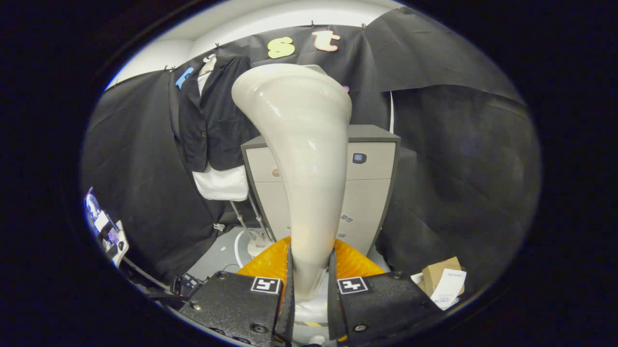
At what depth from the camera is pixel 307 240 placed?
10.1cm

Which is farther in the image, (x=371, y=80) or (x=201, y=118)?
(x=371, y=80)

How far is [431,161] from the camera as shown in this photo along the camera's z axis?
2.142 feet

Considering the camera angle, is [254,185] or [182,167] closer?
[254,185]

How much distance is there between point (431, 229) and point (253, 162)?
3.306 ft

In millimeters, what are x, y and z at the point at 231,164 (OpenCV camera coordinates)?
(-333, -54, 569)

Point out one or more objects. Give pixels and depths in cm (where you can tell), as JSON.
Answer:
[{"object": "brown cardboard box", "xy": [437, 272]}, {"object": "steamer", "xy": [301, 159]}, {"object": "white paper slip", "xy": [449, 286]}, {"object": "slim metal stand", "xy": [258, 216]}, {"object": "dark jacket", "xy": [212, 115], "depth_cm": 50.3}, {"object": "white garment", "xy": [223, 184], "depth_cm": 59.9}]

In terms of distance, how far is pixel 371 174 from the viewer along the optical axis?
47.6 centimetres

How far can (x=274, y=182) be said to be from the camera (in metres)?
0.514

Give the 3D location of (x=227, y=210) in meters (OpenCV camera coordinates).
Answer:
(-0.918, 0.430, 1.434)

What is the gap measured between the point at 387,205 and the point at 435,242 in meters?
0.549

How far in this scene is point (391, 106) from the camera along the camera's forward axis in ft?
2.843

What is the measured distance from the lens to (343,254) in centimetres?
10.3

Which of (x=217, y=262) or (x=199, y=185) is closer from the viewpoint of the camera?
(x=199, y=185)

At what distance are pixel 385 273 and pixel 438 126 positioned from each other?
2.682 feet

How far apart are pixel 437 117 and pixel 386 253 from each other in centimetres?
105.3

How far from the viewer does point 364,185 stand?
498mm

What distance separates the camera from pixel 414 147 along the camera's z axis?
30.86 inches
